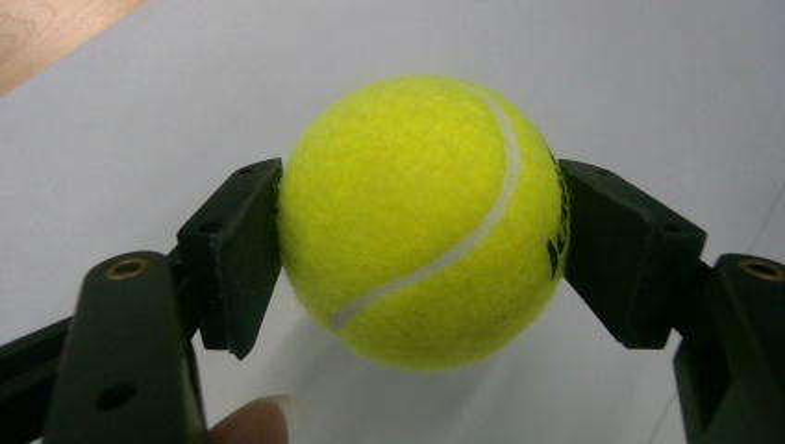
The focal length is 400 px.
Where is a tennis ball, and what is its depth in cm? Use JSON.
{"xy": [423, 224], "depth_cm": 7.9}
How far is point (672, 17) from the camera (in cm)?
22.6
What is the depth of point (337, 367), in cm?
15.0
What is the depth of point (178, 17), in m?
0.199
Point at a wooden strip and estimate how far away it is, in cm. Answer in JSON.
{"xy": [47, 26], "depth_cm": 22.2}
